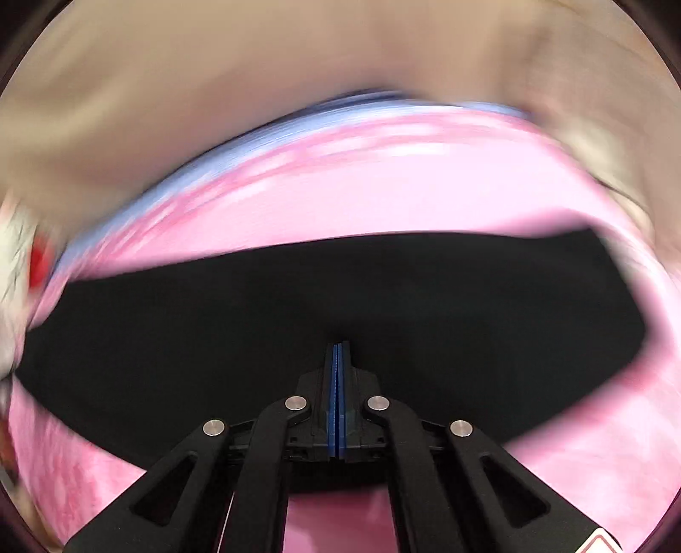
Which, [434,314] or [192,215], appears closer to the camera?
[434,314]

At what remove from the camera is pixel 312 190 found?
277mm

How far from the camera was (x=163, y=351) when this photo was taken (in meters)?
0.178

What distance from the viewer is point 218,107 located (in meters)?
0.280

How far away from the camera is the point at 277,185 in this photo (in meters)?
0.296

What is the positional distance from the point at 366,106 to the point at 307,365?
0.412 metres

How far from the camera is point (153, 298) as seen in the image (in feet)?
0.719

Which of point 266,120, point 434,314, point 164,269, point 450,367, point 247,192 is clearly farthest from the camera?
point 266,120

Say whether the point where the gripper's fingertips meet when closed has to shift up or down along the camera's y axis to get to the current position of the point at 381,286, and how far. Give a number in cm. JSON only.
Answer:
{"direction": "up", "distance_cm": 3.6}

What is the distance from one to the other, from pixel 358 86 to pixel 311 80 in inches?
3.01

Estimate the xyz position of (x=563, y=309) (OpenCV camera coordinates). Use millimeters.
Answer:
(159, 16, 139)

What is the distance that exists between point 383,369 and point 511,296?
0.102 metres

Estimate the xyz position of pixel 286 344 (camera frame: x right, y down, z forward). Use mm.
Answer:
(-36, 37, 165)

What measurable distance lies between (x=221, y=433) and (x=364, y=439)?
0.043 meters

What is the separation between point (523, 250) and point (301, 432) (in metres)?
0.204

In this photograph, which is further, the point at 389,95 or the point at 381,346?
the point at 389,95

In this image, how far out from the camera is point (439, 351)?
0.471ft

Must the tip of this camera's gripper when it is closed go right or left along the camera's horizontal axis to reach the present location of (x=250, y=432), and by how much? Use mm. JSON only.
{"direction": "left", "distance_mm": 30}

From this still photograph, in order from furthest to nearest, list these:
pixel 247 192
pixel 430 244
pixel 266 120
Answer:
pixel 266 120 > pixel 247 192 > pixel 430 244

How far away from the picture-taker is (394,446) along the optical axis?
0.202ft

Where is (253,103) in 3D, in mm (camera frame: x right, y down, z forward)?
(-128, -266, 299)

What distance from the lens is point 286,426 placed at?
0.230 ft

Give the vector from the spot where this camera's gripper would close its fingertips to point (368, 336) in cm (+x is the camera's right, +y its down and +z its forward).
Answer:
(1.5, -0.6, 2.9)

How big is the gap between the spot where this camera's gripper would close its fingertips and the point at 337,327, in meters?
0.037

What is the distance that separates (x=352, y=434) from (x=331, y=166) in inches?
11.77

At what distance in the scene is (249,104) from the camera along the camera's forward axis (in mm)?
299
